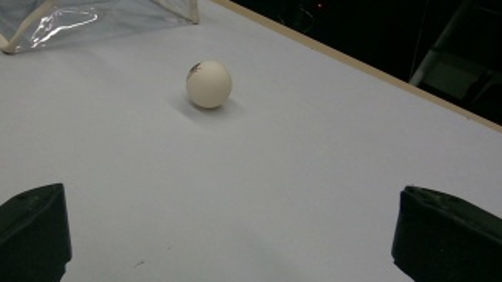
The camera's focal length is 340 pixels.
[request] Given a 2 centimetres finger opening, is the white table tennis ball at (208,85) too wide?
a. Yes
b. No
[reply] a. Yes
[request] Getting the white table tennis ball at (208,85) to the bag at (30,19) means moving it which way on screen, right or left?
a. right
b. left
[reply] b. left
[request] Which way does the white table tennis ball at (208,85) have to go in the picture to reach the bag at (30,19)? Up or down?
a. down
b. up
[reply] b. up
